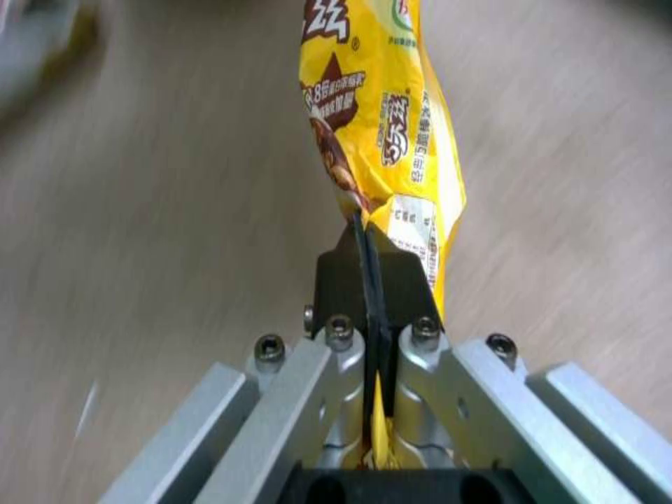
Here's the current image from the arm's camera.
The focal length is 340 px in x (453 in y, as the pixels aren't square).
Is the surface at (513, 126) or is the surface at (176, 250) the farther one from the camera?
the surface at (513, 126)
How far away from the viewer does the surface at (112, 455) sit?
roughly 138 millimeters
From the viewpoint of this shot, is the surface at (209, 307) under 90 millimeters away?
no
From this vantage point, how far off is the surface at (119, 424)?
roughly 143 millimeters
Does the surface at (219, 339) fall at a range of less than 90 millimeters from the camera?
no
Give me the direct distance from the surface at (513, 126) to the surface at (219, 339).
roughly 276 millimeters
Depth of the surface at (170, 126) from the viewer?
roughly 222 millimeters
